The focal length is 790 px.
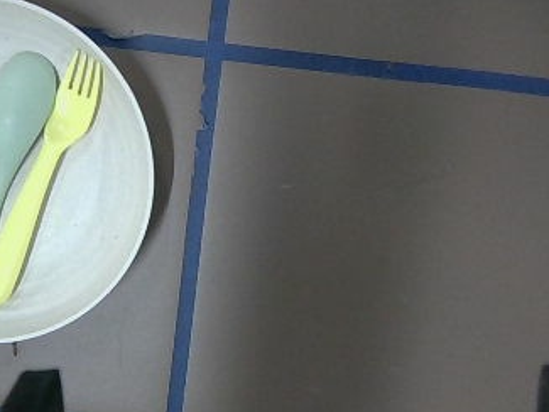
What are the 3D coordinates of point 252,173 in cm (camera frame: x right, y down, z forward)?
(-1.3, -1.9, 46.4)

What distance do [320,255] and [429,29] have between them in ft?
0.475

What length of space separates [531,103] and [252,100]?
0.524 feet

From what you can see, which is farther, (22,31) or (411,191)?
(411,191)

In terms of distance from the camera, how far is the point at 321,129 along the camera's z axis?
0.459 metres

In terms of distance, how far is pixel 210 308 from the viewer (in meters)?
0.478

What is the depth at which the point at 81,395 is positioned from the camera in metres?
0.488

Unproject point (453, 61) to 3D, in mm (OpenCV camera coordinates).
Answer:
(102, -82, 453)

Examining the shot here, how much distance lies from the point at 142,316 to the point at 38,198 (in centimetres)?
9.5

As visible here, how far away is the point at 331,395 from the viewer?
0.489 metres

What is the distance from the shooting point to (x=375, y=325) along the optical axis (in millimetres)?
481

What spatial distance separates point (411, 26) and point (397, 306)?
16.5cm

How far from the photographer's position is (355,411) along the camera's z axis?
49.1 cm

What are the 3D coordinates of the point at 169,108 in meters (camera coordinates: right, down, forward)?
(-0.061, -0.056, 0.457)

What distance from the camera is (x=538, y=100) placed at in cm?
45.8

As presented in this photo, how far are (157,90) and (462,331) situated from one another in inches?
9.13

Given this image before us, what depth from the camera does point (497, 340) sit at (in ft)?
1.590

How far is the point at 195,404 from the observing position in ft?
1.604

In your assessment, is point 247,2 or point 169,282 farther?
point 169,282

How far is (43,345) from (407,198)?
239 millimetres

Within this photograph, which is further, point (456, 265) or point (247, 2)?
point (456, 265)
